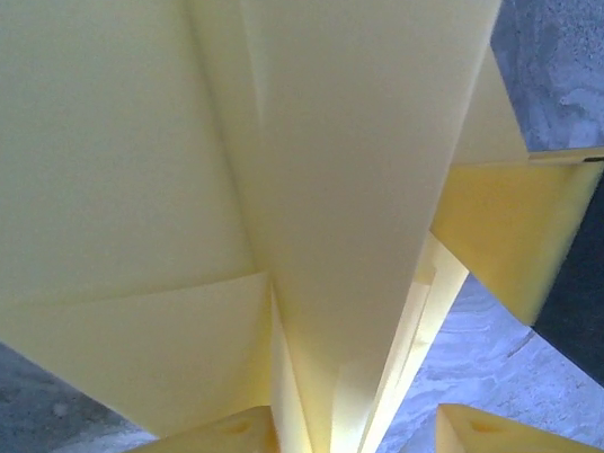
What is the depth gap between the gripper fingertips and the paper @ column 325, row 161, along the approach direction only?
1.2 centimetres
Which way and how far, horizontally and vertically, to line the fingers up with the paper @ column 325, row 161?
a. left by 0.6 centimetres; down by 5.3 centimetres
b. left by 0.6 centimetres; up by 5.3 centimetres
b
